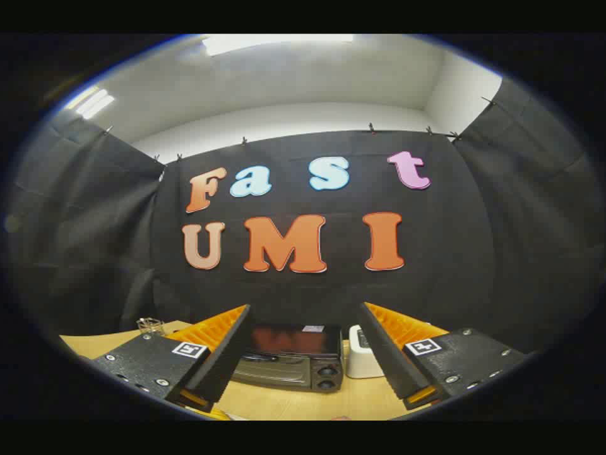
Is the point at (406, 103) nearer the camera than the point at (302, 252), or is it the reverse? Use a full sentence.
Looking at the point at (406, 103) and the point at (302, 252), the camera sits closer to the point at (302, 252).

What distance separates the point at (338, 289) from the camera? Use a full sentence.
In camera coordinates, the point at (338, 289) has a depth of 820 millimeters.

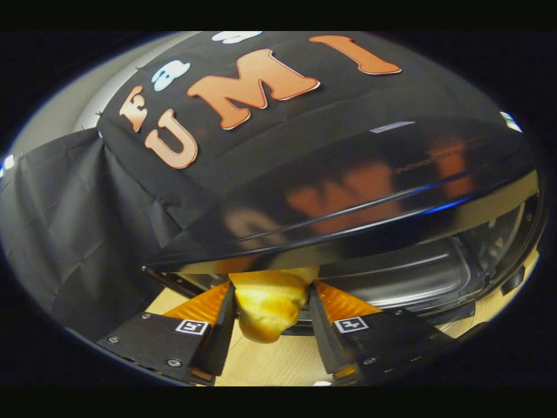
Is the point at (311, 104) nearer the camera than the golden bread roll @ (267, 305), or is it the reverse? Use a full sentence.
Looking at the point at (311, 104) and the golden bread roll @ (267, 305), the camera sits closer to the golden bread roll @ (267, 305).

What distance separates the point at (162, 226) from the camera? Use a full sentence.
In camera coordinates, the point at (162, 226) has a depth of 957 millimeters.

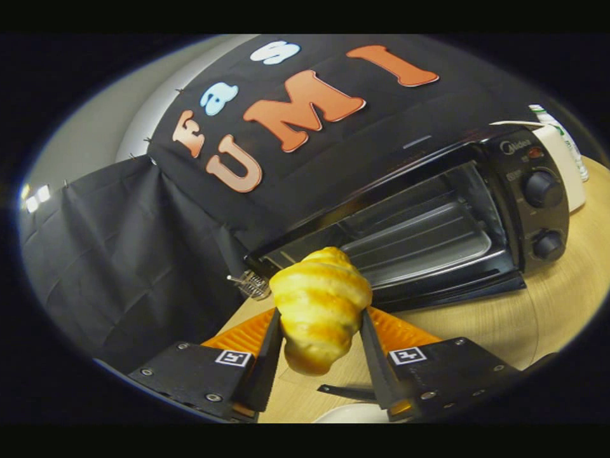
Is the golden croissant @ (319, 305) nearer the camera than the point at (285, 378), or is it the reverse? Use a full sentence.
Looking at the golden croissant @ (319, 305) and the point at (285, 378), the camera sits closer to the golden croissant @ (319, 305).

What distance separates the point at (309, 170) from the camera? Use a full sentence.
In camera coordinates, the point at (309, 170) has a depth of 776 millimeters.

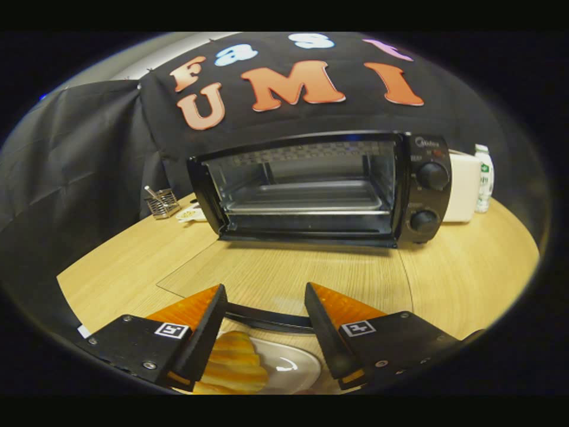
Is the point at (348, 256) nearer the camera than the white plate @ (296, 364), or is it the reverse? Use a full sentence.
Looking at the point at (348, 256) and the white plate @ (296, 364), the camera sits closer to the white plate @ (296, 364).

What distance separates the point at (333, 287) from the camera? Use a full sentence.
In camera coordinates, the point at (333, 287) has a depth of 228 millimeters.

